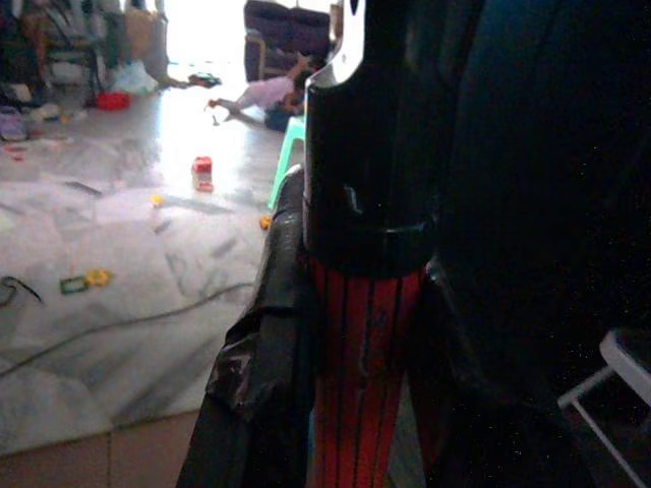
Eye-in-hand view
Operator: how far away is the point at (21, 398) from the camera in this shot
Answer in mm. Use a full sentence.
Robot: In this image, the depth of the point at (21, 398) is roughly 955 mm.
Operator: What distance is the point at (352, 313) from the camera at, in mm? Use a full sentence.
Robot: The camera is separated from the point at (352, 313) by 71 mm.
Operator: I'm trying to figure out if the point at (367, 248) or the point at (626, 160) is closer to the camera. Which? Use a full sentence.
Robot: Of the point at (367, 248) and the point at (626, 160), the shallower in depth is the point at (367, 248).
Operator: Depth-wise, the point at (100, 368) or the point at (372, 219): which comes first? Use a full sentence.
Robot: In this photo, of the point at (100, 368) and the point at (372, 219), the one closer to the camera is the point at (372, 219).
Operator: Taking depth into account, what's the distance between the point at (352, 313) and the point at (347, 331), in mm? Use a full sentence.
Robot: The estimated distance from the point at (347, 331) to the point at (352, 313) is 4 mm.
